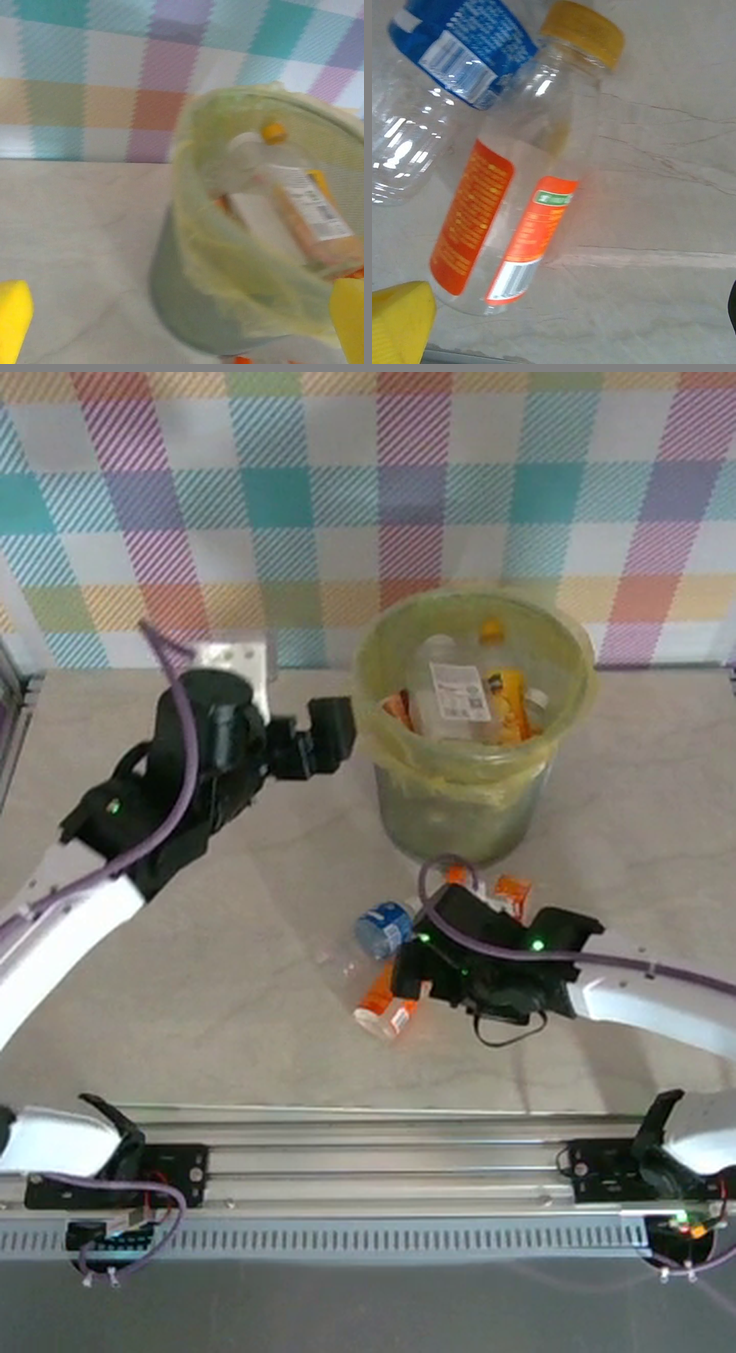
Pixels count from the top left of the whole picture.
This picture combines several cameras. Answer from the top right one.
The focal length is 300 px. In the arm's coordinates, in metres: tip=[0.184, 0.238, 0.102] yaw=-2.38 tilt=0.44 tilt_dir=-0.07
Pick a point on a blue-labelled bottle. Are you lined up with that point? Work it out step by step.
Blue-labelled bottle: at (452, 45)
Where the gripper would land: (627, 221)
Offset right in the image ≈ -0.066 m
Offset up in the image ≈ 0.090 m
Image right, in the arm's axes = (cos(yaw), sin(yaw)) = (cos(-2.38), sin(-2.38)) = (-0.724, -0.690)
Image up, in the arm's axes = (-sin(yaw), cos(yaw)) = (0.690, -0.724)
Move = offset right × image right + offset up × image up = -0.066 × (-0.724, -0.690) + 0.090 × (0.690, -0.724) = (0.110, -0.020) m
Goal = tip + move = (0.184, 0.238) + (0.110, -0.020) = (0.294, 0.218) m
Distance to move = √(0.110² + (-0.020)²) = 0.112 m
Lined up (within 0.02 m)? 0.112 ≥ 0.02, so no
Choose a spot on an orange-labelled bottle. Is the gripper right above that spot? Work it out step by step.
Orange-labelled bottle: at (516, 189)
Where the gripper would land: (627, 221)
Offset right in the image ≈ -0.042 m
Offset up in the image ≈ 0.026 m
Image right, in the arm's axes = (cos(yaw), sin(yaw)) = (cos(-2.38), sin(-2.38)) = (-0.724, -0.690)
Image up, in the arm's axes = (-sin(yaw), cos(yaw)) = (0.690, -0.724)
Move = offset right × image right + offset up × image up = -0.042 × (-0.724, -0.690) + 0.026 × (0.690, -0.724) = (0.048, 0.010) m
Goal = tip + move = (0.184, 0.238) + (0.048, 0.010) = (0.232, 0.248) m
Distance to move = √(0.048² + 0.010²) = 0.049 m
Lined up (within 0.02 m)? 0.049 ≥ 0.02, so no
